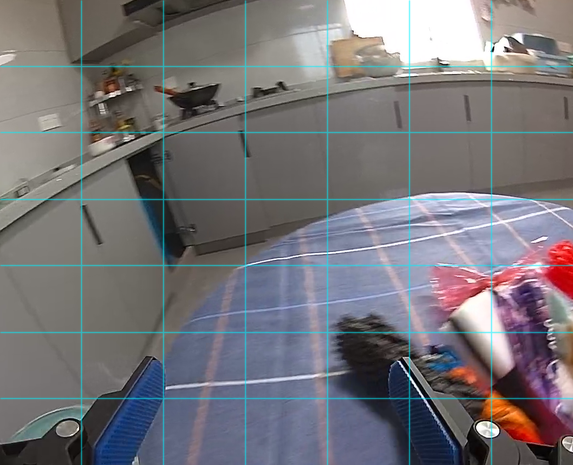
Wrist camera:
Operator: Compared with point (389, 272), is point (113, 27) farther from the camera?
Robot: Yep.
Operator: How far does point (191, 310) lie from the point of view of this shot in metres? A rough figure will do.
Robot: 1.5
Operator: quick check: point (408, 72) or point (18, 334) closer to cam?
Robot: point (18, 334)
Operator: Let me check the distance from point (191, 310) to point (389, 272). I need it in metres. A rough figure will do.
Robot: 1.3
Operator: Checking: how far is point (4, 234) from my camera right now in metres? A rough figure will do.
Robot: 0.6
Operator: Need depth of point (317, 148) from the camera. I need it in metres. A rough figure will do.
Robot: 1.7
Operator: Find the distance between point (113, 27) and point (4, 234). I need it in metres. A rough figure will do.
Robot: 1.7
